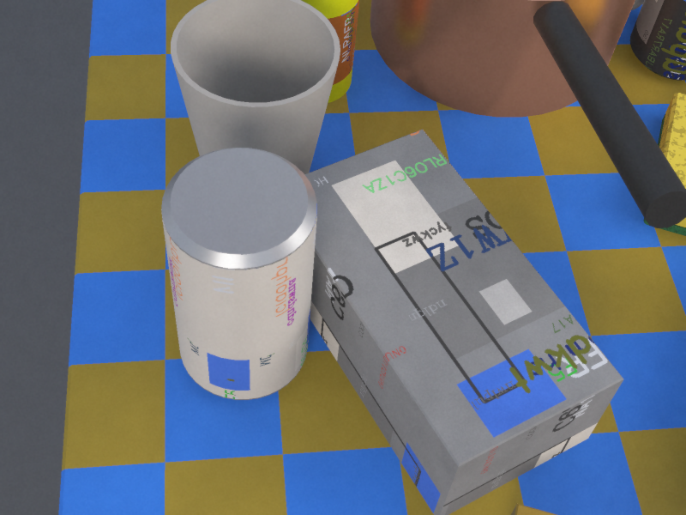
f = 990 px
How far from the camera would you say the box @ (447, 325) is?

46 cm

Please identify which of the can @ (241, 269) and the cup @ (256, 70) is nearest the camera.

the can

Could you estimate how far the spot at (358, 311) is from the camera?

46 cm

